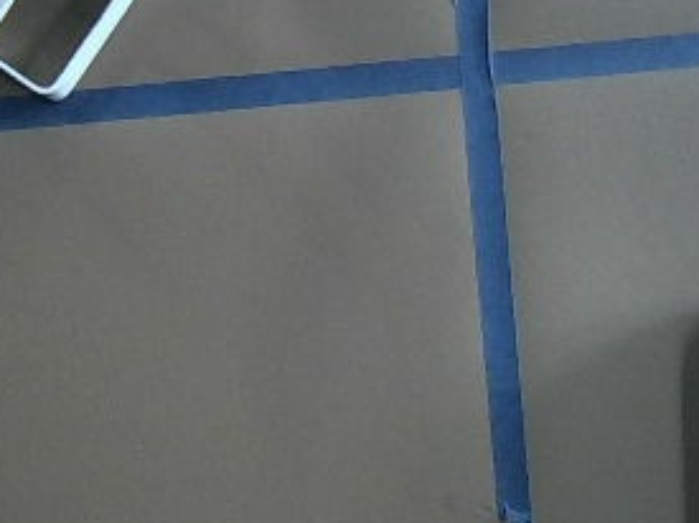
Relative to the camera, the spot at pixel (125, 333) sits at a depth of 342 millimeters.
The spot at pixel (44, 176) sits 342 millimeters from the camera.
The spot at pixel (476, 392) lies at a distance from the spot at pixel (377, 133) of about 81 millimeters.
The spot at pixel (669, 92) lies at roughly 350 millimeters from the camera.
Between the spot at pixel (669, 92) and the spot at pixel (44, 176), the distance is 183 millimeters.
